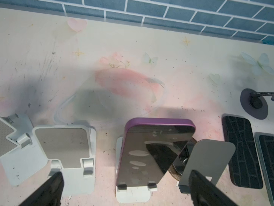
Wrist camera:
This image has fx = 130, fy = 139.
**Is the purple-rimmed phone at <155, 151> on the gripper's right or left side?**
right

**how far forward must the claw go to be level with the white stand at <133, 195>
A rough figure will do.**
3 in

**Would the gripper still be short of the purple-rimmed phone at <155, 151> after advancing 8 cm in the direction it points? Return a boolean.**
false

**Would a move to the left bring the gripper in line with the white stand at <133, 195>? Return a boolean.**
false

